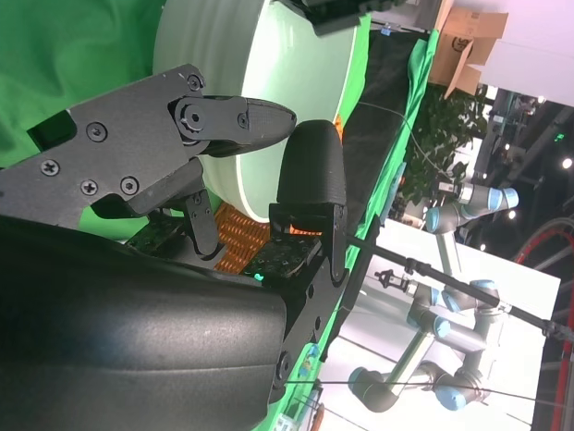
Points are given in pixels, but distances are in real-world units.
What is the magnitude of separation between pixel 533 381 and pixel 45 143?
2.18m

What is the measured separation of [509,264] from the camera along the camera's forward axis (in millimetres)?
1908

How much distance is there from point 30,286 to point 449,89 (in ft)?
7.96

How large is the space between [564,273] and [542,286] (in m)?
3.15

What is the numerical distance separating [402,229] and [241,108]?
200.4 centimetres

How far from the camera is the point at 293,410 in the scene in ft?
3.22

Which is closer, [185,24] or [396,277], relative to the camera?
[185,24]

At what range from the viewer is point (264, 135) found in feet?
0.49

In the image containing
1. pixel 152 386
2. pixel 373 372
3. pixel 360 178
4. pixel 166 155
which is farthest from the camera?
pixel 373 372

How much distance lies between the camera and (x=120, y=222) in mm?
254

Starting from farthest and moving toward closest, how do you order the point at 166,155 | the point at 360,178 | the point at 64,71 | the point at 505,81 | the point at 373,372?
the point at 505,81
the point at 373,372
the point at 360,178
the point at 64,71
the point at 166,155

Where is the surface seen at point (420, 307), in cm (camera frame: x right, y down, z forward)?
(54.9, 38.0, 147.3)

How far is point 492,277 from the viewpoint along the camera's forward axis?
189.9cm

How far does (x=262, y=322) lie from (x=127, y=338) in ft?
0.12

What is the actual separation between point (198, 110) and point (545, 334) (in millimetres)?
1058

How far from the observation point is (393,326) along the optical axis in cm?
187.8

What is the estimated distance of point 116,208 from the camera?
0.350 feet

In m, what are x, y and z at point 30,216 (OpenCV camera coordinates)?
(-0.058, 0.000, 0.081)

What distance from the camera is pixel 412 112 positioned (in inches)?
44.97

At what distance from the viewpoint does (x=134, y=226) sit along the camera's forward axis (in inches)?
10.56

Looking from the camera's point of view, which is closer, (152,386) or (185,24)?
(152,386)

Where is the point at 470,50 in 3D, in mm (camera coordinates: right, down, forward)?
(1046, -945, 2012)

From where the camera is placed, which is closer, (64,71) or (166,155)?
(166,155)
